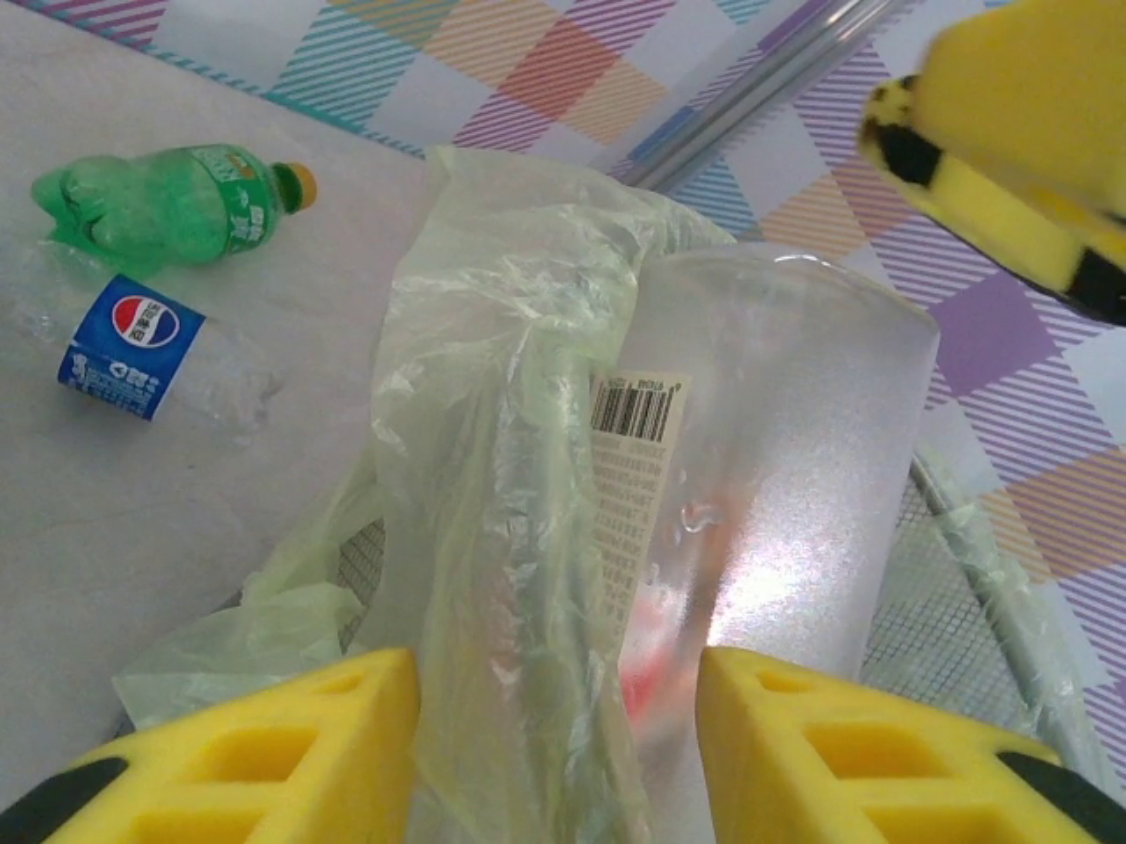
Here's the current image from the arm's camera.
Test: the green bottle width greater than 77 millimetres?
No
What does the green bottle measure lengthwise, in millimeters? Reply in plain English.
Probably 153 millimetres.
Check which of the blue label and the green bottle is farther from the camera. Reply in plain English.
The green bottle is further.
